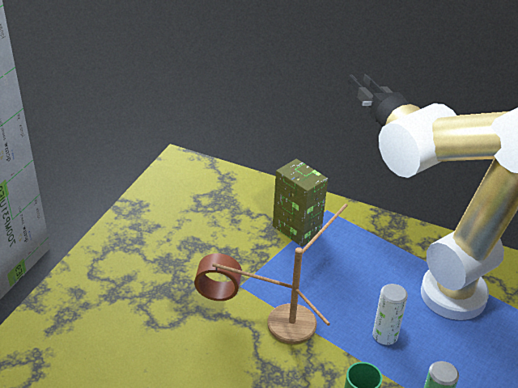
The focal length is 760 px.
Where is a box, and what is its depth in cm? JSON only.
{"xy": [299, 201], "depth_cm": 172.0}
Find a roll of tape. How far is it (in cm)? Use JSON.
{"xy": [218, 287], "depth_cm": 160.8}
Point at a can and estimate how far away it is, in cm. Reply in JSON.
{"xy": [389, 314], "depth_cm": 151.1}
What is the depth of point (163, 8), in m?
4.098
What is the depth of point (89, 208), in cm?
283.7
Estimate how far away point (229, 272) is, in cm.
153.7
